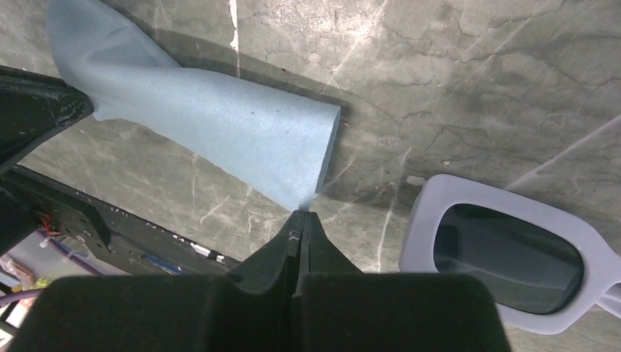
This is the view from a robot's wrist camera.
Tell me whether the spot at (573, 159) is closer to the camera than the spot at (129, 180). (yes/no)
yes
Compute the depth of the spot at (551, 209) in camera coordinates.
Approximately 11.5cm.
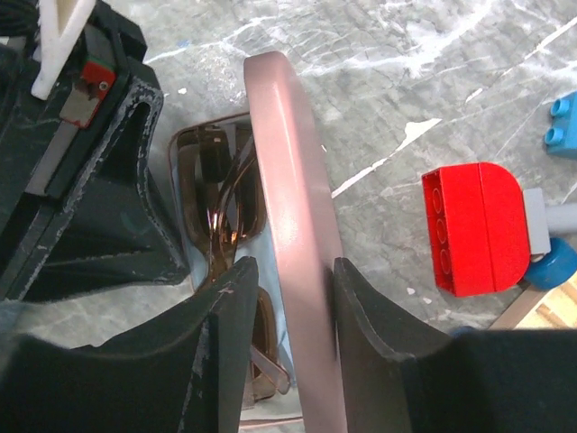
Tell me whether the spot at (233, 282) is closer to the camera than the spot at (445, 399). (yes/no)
no
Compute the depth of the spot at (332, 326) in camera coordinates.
Approximately 13.0cm.
